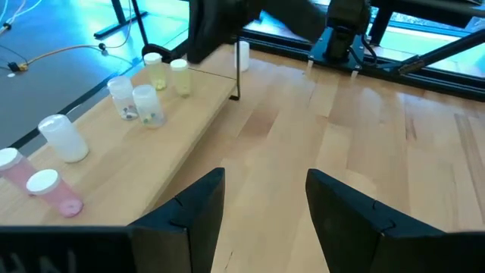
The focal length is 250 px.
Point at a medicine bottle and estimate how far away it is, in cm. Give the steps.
Pixel: (148, 106)
Opposite edges: (141, 85), (155, 127)
Apparent size = sqrt((155 - 141)^2 + (127 - 85)^2) = 44 px
True size: about 6.5 cm
Distance = focal length * true size / apparent size = 250 * 6.5 / 44 = 36.9 cm
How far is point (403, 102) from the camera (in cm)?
52.0
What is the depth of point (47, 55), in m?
2.28
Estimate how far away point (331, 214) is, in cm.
8.3
